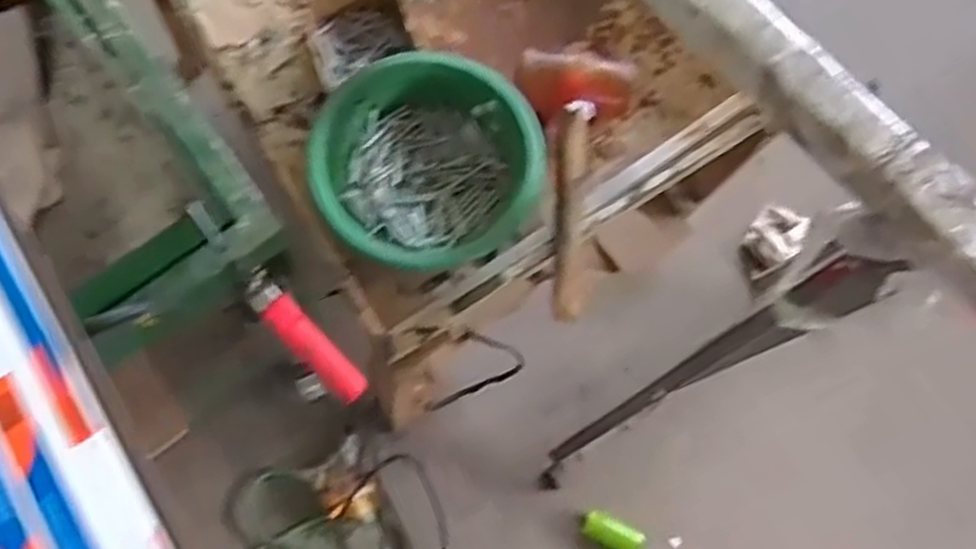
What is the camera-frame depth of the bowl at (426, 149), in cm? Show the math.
Edges: (306, 161), (547, 161)
Physical span parallel to the image plane: about 24.3 cm
Span in the image = 547 - 306 = 241 px
Focal length: about 810 px
Distance from the camera = focal length * physical span / span in the image = 810 * 24.3 / 241 = 81.7 cm
